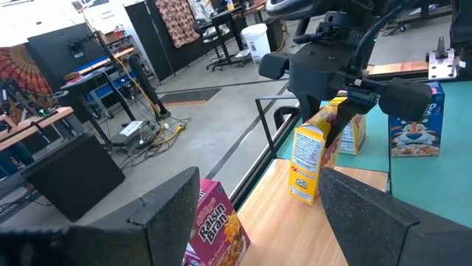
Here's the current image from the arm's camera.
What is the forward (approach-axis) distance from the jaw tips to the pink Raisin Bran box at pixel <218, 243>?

Around 12.2 cm

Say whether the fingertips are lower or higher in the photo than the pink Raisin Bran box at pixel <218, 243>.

Higher

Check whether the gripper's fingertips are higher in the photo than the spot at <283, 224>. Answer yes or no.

Yes

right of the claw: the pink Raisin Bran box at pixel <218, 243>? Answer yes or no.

No

